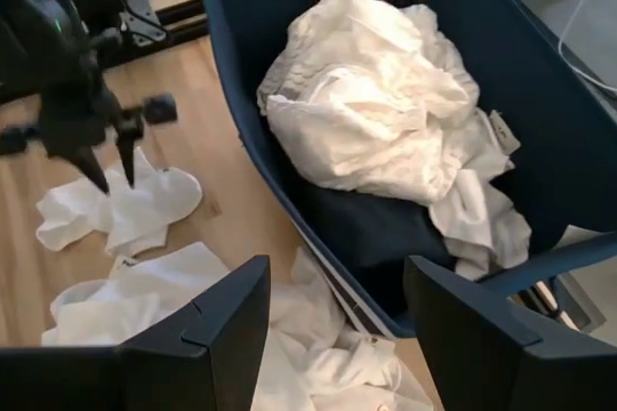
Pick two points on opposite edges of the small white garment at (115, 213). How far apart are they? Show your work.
Physical size ≈ 22.3 cm
Endpoints: (46, 246), (193, 177)
Size in the image = √((193 - 46)² + (246 - 177)²) = 162 px
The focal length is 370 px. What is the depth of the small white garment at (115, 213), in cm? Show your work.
Distance = focal length · physical size / size in the image = 370 · 22.3 / 162 = 50.9 cm
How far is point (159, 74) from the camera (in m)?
0.642
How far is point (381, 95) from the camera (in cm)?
33.3
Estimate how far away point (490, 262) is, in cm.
35.3
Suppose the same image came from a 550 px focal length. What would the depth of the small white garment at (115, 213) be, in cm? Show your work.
Distance = focal length · physical size / size in the image = 550 · 22.3 / 162 = 75.7 cm
